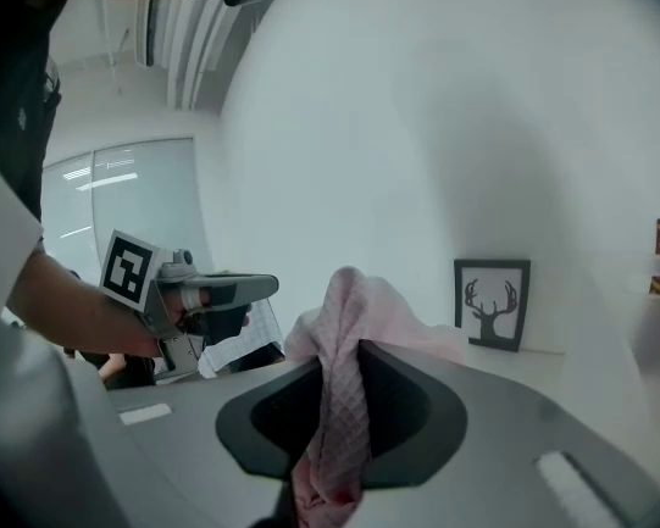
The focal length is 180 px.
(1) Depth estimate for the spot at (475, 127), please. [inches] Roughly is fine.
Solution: The camera is 10 in from the spot at (475, 127).
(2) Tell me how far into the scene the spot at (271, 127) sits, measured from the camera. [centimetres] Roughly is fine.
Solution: Close to 79 cm.
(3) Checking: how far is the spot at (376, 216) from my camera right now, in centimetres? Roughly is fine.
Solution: The camera is 50 cm from the spot at (376, 216).
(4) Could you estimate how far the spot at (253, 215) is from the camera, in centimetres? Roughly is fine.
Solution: Roughly 120 cm from the viewpoint.
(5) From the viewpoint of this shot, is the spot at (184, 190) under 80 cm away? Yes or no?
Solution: No
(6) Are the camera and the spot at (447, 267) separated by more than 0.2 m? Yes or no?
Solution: Yes
